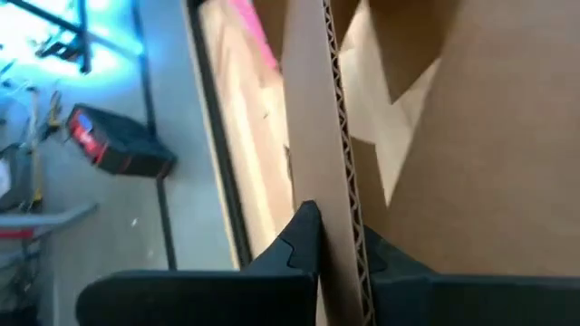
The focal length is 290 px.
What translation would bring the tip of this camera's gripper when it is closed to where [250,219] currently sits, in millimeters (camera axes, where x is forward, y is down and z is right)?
(415, 77, -85)

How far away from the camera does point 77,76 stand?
2.599 m

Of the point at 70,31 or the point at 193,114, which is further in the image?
the point at 70,31

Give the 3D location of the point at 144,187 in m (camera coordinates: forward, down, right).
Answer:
(1.934, 0.145, -0.981)

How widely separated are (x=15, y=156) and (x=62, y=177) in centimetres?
71.1

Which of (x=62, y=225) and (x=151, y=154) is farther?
(x=62, y=225)

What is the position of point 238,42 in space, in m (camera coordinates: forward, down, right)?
(0.596, -0.253, -0.110)

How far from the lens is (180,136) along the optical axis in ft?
6.068

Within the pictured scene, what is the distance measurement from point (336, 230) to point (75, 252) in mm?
2774

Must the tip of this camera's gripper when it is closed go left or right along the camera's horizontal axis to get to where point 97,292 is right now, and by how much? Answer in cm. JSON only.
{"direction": "left", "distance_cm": 3.4}

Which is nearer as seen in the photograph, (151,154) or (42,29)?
(151,154)

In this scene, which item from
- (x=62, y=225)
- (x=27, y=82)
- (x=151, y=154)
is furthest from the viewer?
(x=27, y=82)

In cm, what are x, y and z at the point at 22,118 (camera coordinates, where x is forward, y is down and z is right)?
(293.0, -48.3, -273.2)

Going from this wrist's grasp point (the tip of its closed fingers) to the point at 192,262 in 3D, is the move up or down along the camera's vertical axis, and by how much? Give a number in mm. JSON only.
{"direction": "down", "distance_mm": 523}

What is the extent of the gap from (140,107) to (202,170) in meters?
0.827

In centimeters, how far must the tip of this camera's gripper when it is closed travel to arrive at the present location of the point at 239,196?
44.9

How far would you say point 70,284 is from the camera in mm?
2175

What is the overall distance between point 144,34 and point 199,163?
1.241 meters

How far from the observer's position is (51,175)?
2557 millimetres

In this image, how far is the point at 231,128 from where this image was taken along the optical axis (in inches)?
22.60

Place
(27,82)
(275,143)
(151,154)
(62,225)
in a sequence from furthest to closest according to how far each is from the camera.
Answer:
(27,82)
(62,225)
(151,154)
(275,143)

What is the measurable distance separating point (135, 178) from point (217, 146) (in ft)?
5.589

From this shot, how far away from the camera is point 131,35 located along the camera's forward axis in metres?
2.294

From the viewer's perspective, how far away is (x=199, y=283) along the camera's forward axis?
3.4 centimetres

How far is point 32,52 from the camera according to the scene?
293.9cm

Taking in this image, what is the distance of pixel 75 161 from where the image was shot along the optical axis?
7.872 feet

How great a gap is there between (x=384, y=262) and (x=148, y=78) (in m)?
2.400
